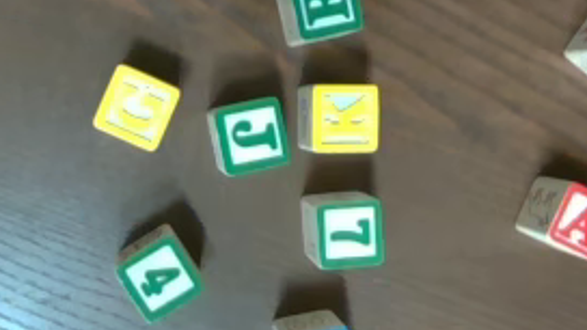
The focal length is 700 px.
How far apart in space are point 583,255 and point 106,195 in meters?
0.23

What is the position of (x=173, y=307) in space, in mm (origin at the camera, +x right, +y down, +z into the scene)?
(-53, 63, 309)

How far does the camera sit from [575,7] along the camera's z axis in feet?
1.22

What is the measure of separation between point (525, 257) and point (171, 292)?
18.2cm

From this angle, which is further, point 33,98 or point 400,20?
point 400,20

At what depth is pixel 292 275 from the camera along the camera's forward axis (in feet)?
1.15

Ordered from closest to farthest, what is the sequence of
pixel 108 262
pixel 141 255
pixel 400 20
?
1. pixel 141 255
2. pixel 108 262
3. pixel 400 20

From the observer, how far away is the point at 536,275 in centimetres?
37.8

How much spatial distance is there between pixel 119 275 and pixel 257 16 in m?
0.14

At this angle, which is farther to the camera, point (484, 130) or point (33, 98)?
point (484, 130)

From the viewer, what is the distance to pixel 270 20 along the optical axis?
1.110ft

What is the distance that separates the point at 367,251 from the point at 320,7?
11.1cm

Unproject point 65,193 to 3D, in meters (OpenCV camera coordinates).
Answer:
(-0.108, 0.014, 0.324)

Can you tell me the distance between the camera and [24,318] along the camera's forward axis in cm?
32.4

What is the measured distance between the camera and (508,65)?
0.37m

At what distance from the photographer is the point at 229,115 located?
307 mm

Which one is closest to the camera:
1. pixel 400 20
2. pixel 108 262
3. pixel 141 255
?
pixel 141 255

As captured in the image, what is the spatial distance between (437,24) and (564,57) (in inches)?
2.68

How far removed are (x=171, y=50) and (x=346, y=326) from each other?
6.33 inches

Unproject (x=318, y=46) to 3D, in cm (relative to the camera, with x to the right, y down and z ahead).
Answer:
(1.1, -5.8, 34.4)

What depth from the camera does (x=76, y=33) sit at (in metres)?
0.32

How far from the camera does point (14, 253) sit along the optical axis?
321mm

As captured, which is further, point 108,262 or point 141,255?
point 108,262
